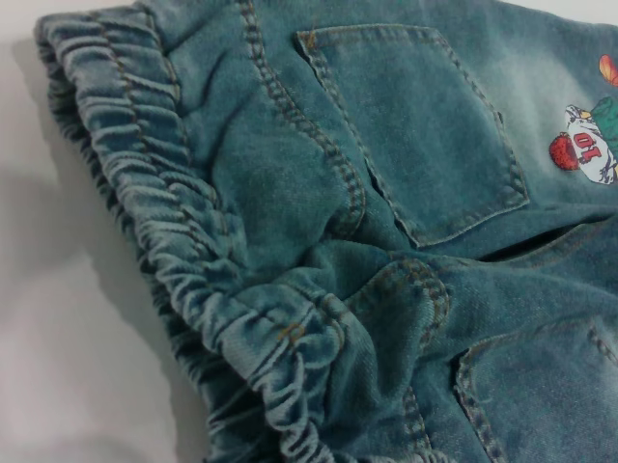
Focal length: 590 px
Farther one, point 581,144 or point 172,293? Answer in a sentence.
Point 581,144, it's more distant.
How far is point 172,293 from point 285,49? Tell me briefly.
About 12.3cm apart.
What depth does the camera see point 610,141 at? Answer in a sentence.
It's 39.3cm away.
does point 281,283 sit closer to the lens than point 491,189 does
yes
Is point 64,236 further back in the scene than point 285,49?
no
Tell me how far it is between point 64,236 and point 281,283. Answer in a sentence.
It's about 7.2cm.
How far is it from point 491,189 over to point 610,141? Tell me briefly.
Best guess: 15.1cm.
